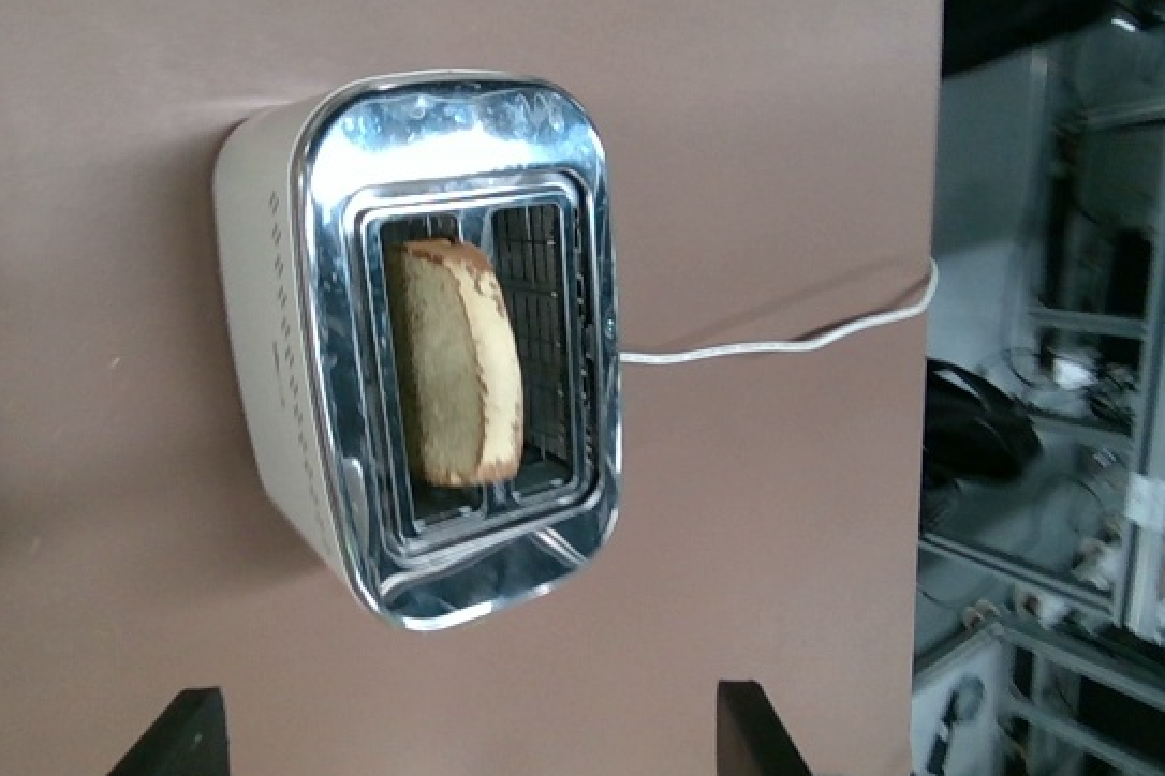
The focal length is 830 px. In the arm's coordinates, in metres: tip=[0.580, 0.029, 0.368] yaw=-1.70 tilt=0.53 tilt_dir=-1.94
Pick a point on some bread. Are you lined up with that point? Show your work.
Bread: pixel (453, 337)
Where the gripper would land: (183, 373)
Gap right in the picture ≈ 0.081 m
Gap up in the picture ≈ 0.040 m
Picture right, in the arm's axes = (cos(yaw), sin(yaw)) = (cos(-1.70), sin(-1.70)) = (-0.129, -0.992)
Picture up, in the arm's axes = (-sin(yaw), cos(yaw)) = (0.992, -0.129)
Move = gap right * picture right + gap up * picture up = 0.081 * (-0.129, -0.992) + 0.040 * (0.992, -0.129) = (0.029, -0.086) m
New position = tip + move = (0.580, 0.029) + (0.029, -0.086) = (0.609, -0.057) m
Distance to move = sqrt(0.029^2 + (-0.086)^2) = 0.091 m
Lined up (within 0.02 m)? 0.091 >= 0.02, so no
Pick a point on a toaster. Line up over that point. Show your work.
Toaster: pixel (483, 157)
Where the gripper would land: (183, 373)
Gap right in the picture ≈ 0.105 m
Gap up in the picture ≈ 0.113 m
Picture right, in the arm's axes = (cos(yaw), sin(yaw)) = (cos(-1.70), sin(-1.70)) = (-0.129, -0.992)
Picture up, in the arm's axes = (-sin(yaw), cos(yaw)) = (0.992, -0.129)
Move = gap right * picture right + gap up * picture up = 0.105 * (-0.129, -0.992) + 0.113 * (0.992, -0.129) = (0.099, -0.119) m
New position = tip + move = (0.580, 0.029) + (0.099, -0.119) = (0.679, -0.090) m
Distance to move = sqrt(0.099^2 + (-0.119)^2) = 0.155 m
Lined up before moving (within 0.02 m)? 0.155 >= 0.02, so no
